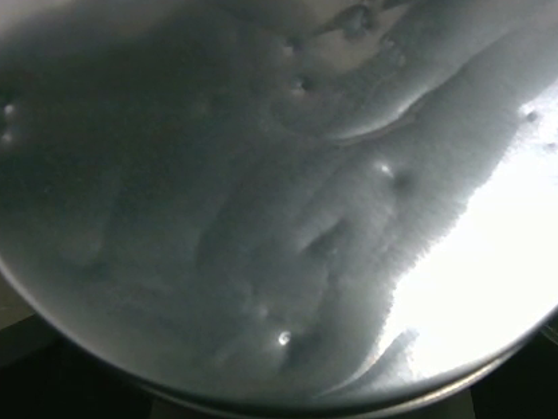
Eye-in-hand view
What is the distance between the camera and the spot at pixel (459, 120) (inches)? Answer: That's 2.4 in.
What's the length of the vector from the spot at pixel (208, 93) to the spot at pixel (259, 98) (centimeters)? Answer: It's about 0.6 cm.
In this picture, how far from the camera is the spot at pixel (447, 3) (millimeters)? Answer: That's 65 mm.
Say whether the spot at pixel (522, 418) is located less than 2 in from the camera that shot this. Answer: No.
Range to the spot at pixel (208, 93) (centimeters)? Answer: It's about 6.5 cm away.
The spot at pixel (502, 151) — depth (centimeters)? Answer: I'd say 5.9 cm.
